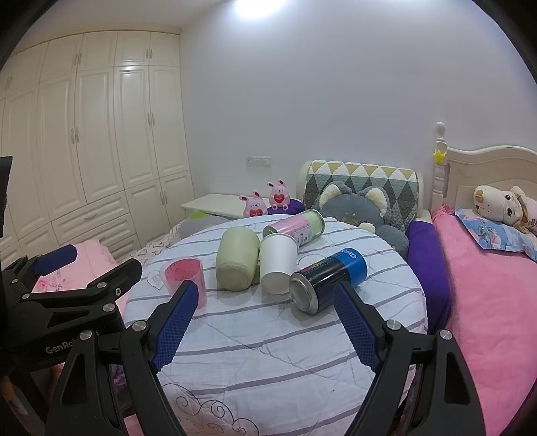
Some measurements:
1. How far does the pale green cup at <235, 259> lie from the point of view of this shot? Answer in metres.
Approx. 0.328 metres
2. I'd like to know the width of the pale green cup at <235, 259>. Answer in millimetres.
Approx. 72 millimetres
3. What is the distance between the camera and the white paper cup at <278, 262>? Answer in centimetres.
Approx. 31.8 centimetres
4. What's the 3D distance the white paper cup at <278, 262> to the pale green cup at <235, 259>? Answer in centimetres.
Approx. 6.9 centimetres
